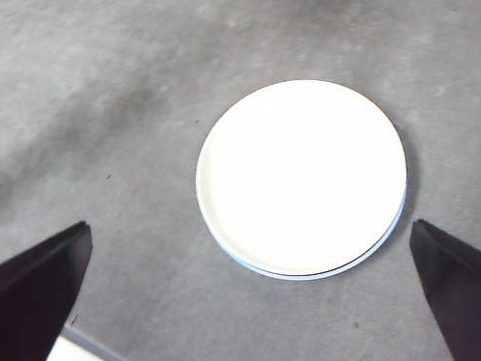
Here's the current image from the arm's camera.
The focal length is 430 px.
Along the approach direction, how far must the gripper still advance to reach the white plate at [302, 167]? -> 30.2 centimetres.
Need the left-right offset of the white plate at [302, 167] wrt the fingertips. -> Right 5.3 centimetres.
